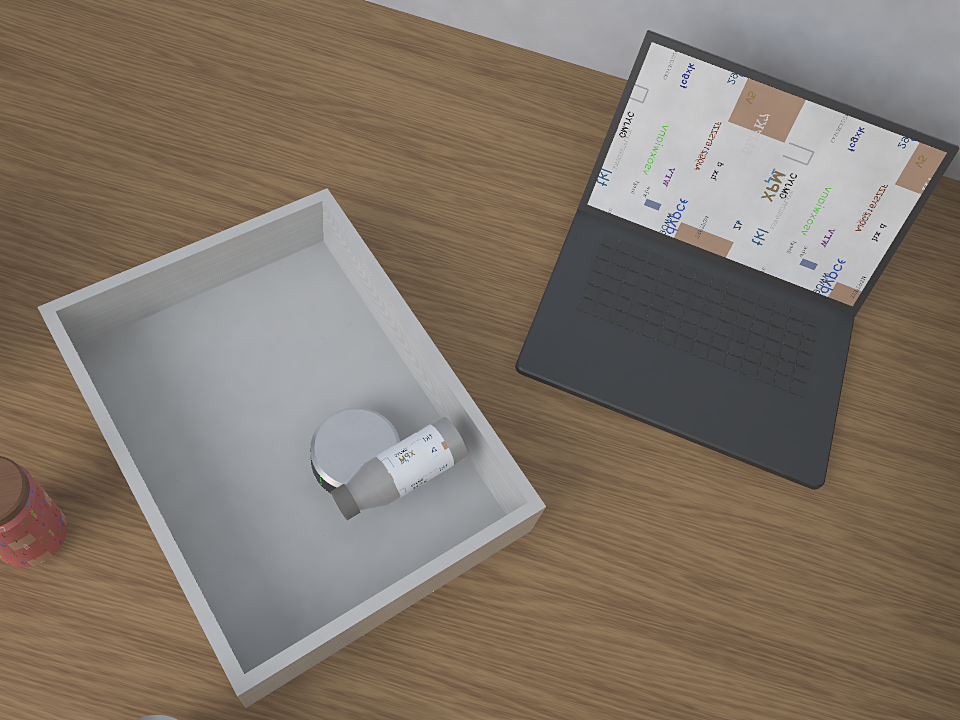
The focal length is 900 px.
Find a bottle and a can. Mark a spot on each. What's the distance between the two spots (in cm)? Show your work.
Bottle: pixel (401, 468), depth ~ 80.0 cm
Can: pixel (348, 444), depth ~ 84.9 cm
Gap in the image plane ~ 5.7 cm
Depth gap = 84.9 - 80.0 = 4.9 cm
Straight-line distance = sqrt(gap in the image plane**2 + depth gap**2) = sqrt(5.7**2 + 4.9**2) = 7.5 cm
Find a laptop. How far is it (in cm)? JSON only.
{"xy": [728, 256], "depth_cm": 103.7}
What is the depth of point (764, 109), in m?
0.95
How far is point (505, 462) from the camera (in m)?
0.82
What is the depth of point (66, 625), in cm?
77.7
